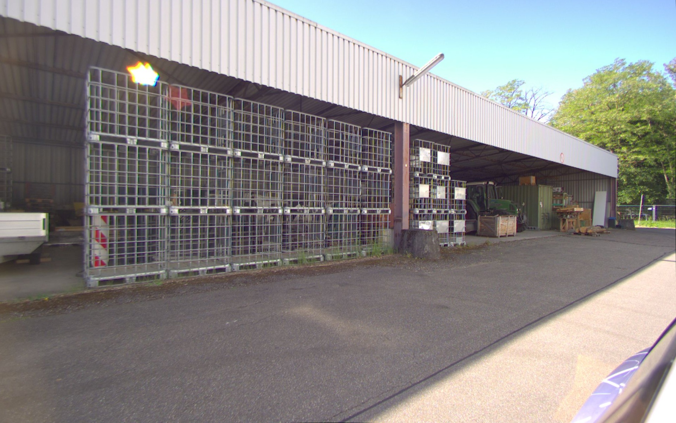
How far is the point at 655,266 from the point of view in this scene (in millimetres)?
8891

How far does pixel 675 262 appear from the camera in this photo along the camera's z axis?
956cm

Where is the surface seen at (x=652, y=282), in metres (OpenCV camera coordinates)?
(6.36, 1.44, 6.97)

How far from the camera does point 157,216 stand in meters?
6.79

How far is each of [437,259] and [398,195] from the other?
238 cm

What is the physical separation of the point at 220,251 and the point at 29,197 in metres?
10.7

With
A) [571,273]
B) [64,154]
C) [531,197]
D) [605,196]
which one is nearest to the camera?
[571,273]

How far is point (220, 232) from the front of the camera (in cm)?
755

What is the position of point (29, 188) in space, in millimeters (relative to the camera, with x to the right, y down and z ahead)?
(-11268, -682, 12952)

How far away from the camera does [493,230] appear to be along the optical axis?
54.4 ft

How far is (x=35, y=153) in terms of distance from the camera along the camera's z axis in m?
16.1

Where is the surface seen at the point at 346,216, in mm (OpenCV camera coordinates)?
(403, 266, 10778)

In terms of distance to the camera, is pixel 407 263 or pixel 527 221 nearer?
pixel 407 263

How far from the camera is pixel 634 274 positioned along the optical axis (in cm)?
783

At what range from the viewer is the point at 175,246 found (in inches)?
307

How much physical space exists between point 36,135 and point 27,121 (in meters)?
1.92

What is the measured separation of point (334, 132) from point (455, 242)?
6.46 meters

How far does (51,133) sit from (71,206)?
3153 millimetres

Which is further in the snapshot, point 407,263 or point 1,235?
point 407,263

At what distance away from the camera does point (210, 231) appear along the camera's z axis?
8081mm

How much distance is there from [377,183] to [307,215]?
2.53 metres

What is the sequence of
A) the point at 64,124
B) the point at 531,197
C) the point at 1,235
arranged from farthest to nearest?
the point at 531,197, the point at 64,124, the point at 1,235

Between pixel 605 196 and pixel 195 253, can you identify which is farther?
pixel 605 196
